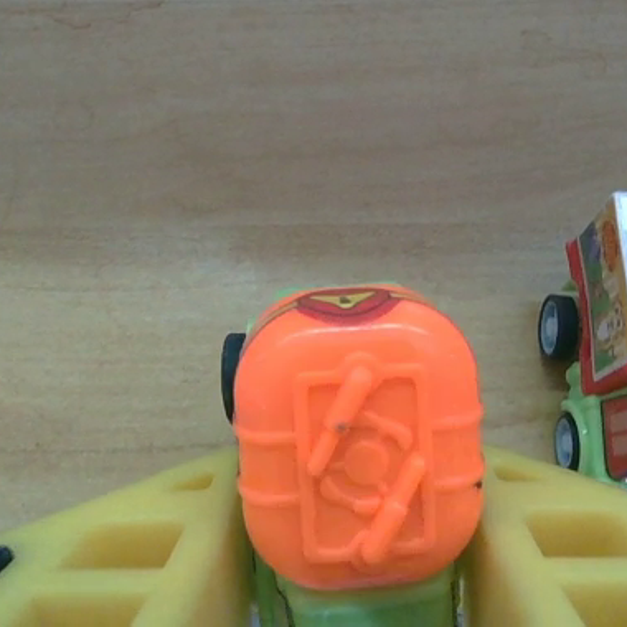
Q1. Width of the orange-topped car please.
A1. About 2.4 centimeters.

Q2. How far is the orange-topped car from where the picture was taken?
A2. About 6.1 centimeters.

